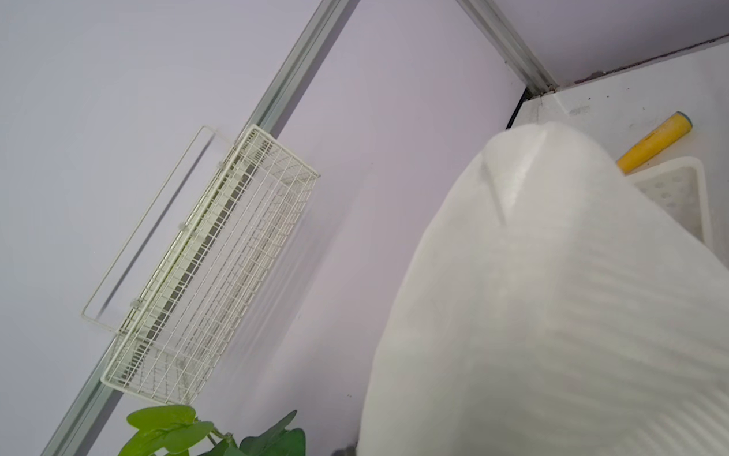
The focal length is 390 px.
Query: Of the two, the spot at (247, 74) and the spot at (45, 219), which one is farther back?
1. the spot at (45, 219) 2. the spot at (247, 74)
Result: 2.
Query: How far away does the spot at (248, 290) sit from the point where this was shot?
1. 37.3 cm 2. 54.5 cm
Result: 2.
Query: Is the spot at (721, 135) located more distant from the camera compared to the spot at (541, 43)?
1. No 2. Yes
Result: 1.
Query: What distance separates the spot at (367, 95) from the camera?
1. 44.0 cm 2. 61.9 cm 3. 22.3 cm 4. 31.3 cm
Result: 2.
